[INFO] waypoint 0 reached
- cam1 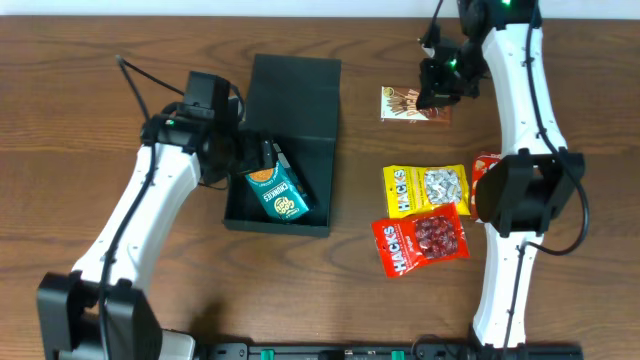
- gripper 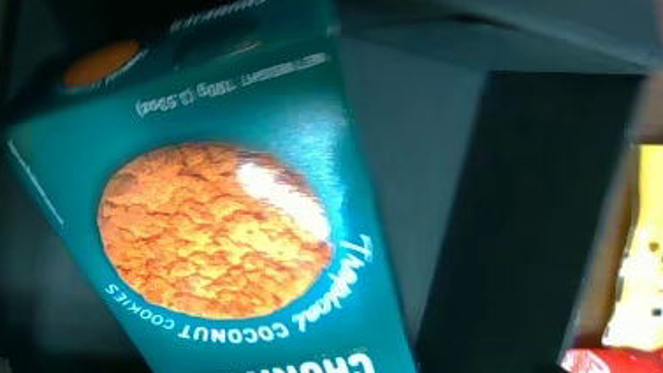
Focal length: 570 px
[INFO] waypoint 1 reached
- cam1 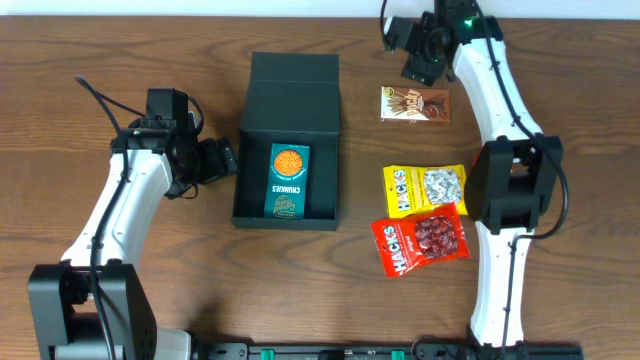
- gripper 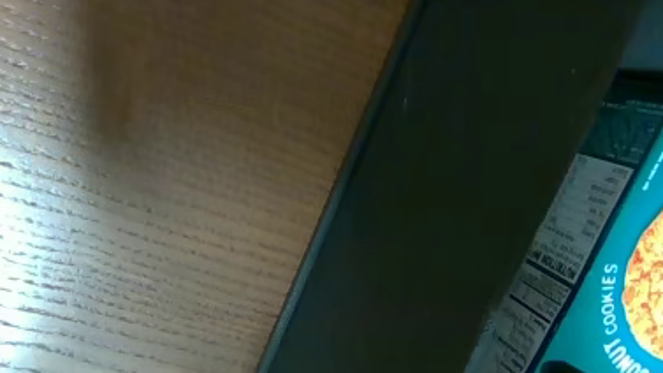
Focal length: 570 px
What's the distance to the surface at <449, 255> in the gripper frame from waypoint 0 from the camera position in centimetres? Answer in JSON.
{"answer_cm": 27.5}
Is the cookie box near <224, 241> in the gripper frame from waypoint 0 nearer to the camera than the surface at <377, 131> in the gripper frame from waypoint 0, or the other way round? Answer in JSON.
{"answer": "cookie box near <224, 241> in the gripper frame from waypoint 0"}
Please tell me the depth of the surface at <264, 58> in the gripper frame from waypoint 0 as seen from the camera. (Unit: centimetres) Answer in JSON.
{"answer_cm": 12.1}
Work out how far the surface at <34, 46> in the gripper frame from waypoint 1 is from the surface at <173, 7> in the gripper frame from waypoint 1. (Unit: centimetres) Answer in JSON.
{"answer_cm": 3.9}
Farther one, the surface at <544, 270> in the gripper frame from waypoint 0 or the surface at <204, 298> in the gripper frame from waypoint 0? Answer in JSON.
{"answer": "surface at <544, 270> in the gripper frame from waypoint 0"}
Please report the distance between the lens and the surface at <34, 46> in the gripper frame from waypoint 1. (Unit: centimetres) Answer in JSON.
{"answer_cm": 14.4}
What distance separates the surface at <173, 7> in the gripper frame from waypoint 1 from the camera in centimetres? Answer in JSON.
{"answer_cm": 15.5}
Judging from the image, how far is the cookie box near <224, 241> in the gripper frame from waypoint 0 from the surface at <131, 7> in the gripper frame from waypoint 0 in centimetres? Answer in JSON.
{"answer_cm": 10.1}
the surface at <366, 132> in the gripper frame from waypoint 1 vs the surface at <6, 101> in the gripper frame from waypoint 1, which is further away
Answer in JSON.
{"answer": "surface at <366, 132> in the gripper frame from waypoint 1"}
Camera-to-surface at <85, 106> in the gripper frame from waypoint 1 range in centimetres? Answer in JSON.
{"answer_cm": 15.3}
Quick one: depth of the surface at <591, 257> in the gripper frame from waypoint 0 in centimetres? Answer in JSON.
{"answer_cm": 21.4}
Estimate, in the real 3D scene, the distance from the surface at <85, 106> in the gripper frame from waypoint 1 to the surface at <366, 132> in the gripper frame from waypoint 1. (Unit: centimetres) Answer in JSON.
{"answer_cm": 8.5}
